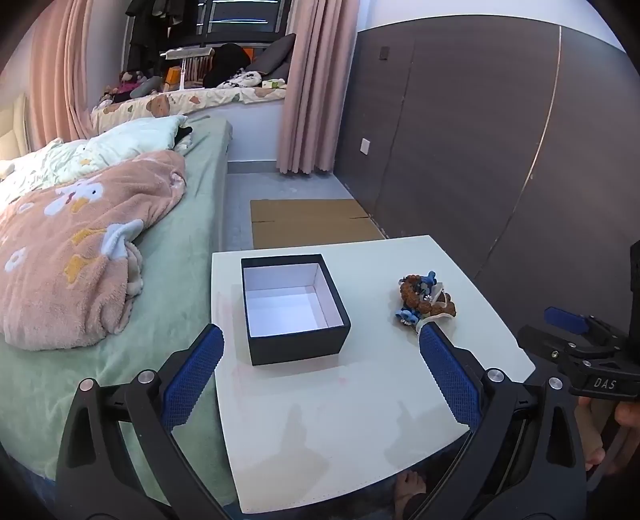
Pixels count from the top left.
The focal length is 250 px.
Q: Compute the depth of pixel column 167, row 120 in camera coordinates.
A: 71.2 cm
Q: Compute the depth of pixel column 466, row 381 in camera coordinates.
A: 6.3 cm
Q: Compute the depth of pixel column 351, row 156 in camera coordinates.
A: 160.0 cm
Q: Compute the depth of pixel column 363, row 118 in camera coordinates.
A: 138.1 cm
